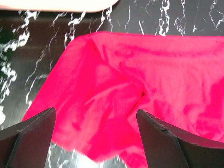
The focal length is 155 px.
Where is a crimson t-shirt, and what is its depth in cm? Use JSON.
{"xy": [129, 76], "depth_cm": 31.1}
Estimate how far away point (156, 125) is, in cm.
10.5
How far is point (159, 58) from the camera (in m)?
0.334
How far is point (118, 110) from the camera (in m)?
0.312
